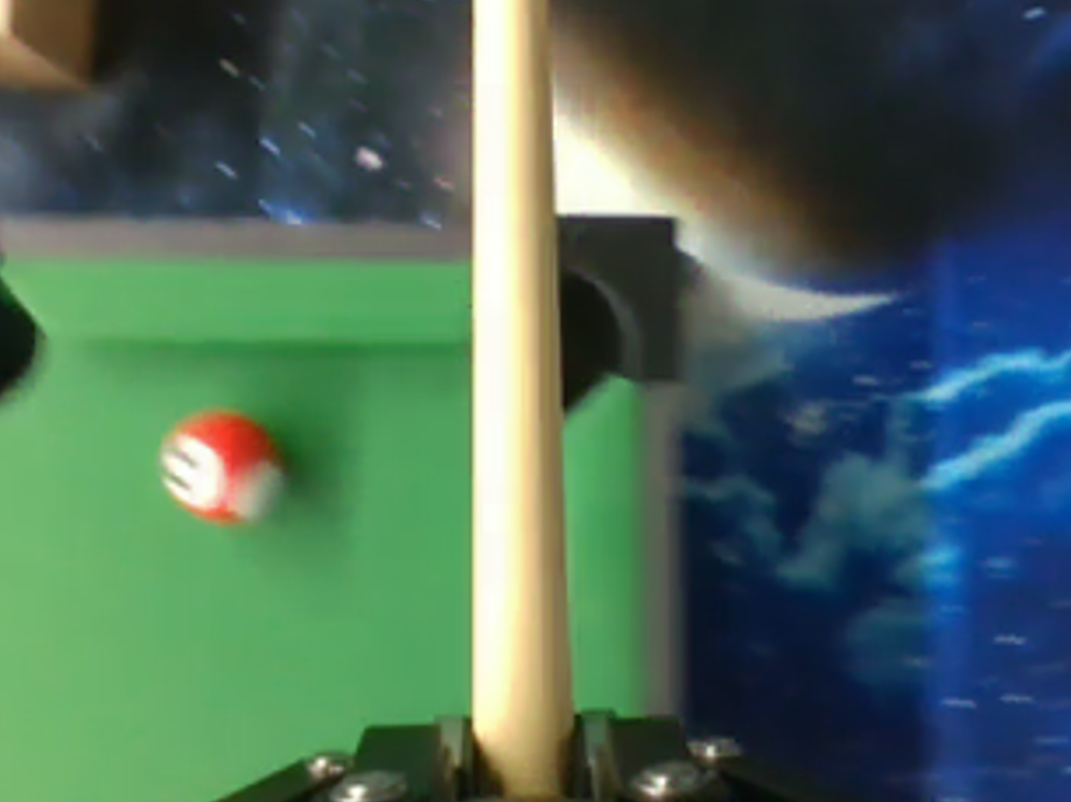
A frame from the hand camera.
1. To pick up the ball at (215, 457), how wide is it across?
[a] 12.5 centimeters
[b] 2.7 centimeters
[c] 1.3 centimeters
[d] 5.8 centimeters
b
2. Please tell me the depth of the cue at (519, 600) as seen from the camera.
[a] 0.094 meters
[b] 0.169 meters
b
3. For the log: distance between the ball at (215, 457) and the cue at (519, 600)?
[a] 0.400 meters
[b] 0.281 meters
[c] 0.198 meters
c
